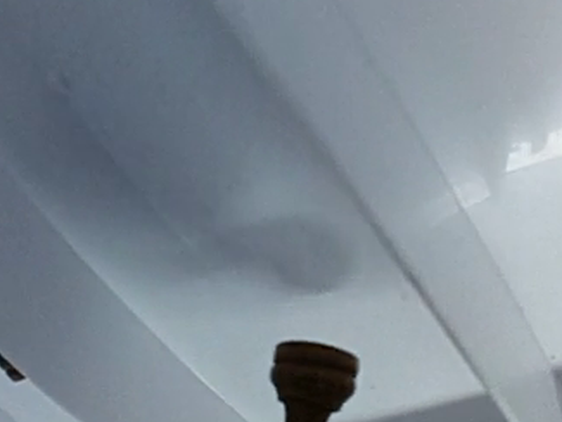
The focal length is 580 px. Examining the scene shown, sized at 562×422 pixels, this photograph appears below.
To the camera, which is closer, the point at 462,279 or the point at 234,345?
the point at 462,279

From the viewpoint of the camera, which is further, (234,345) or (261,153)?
(234,345)

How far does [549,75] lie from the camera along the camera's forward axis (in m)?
0.080

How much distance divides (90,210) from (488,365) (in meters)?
0.083

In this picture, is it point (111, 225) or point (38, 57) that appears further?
point (111, 225)

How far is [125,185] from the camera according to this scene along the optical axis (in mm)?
112

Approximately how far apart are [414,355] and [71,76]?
9.1 cm

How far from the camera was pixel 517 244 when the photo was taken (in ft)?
0.328

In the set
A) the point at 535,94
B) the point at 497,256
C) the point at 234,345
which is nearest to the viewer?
the point at 535,94

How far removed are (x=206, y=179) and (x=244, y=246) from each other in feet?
0.054

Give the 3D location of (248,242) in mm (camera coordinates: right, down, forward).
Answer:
(-6, 6, 114)

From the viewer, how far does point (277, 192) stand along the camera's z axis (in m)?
0.105

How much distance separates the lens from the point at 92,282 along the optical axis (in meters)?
0.129

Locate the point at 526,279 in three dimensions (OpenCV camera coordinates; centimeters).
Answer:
(4.7, 1.4, 10.4)

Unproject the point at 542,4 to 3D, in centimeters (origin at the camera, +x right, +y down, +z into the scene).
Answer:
(3.7, -2.9, 7.4)

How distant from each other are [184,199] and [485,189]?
55 millimetres

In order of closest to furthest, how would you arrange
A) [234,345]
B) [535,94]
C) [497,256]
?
[535,94] < [497,256] < [234,345]

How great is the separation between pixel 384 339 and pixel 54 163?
78 mm

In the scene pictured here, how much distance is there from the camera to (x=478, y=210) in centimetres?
9.7

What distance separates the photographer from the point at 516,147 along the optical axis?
89mm

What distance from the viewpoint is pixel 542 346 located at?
0.375ft

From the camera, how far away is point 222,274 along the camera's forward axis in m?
0.120
